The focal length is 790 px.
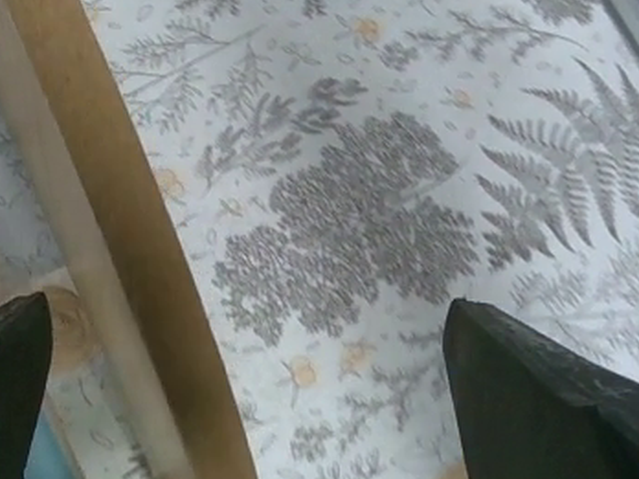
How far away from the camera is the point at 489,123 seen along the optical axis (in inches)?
17.85

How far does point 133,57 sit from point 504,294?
234 millimetres

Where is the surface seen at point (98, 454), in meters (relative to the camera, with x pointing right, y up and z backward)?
(-0.103, -0.099, -0.360)

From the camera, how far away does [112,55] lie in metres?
0.401

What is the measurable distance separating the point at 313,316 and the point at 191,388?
25.7cm

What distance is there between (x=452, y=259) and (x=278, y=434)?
0.431 feet

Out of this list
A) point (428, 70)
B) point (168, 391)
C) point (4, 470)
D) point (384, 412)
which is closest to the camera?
point (4, 470)

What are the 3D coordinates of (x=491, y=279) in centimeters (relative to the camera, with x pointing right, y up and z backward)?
(9.1, -2.1, -43.4)

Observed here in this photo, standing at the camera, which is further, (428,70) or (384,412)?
(428,70)

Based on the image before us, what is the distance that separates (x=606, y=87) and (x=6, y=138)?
1.126ft

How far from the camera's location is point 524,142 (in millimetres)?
457

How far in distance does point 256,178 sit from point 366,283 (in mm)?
79

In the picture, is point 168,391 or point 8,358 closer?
point 8,358

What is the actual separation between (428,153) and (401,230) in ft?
0.157

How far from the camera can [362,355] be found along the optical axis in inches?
15.94

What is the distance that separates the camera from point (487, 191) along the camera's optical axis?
0.444m

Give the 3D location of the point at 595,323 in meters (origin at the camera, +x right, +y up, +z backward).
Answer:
(0.150, -0.046, -0.445)

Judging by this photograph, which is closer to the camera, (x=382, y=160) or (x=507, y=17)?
(x=382, y=160)

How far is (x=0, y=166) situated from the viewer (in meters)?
0.374

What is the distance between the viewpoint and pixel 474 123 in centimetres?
45.1

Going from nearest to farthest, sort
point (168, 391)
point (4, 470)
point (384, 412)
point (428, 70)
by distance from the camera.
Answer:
1. point (4, 470)
2. point (168, 391)
3. point (384, 412)
4. point (428, 70)

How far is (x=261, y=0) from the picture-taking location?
0.431m

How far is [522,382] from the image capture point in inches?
4.33
